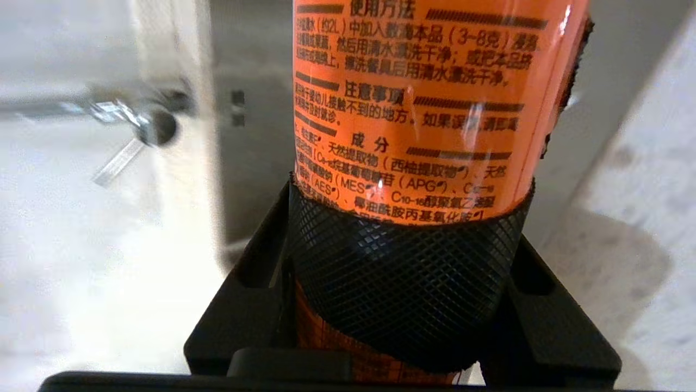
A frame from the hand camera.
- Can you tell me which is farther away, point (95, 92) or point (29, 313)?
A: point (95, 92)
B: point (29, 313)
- B
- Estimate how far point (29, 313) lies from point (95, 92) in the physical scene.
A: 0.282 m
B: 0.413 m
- B
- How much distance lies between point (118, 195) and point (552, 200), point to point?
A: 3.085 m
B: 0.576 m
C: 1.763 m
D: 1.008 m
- B
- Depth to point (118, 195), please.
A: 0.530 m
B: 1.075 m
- A
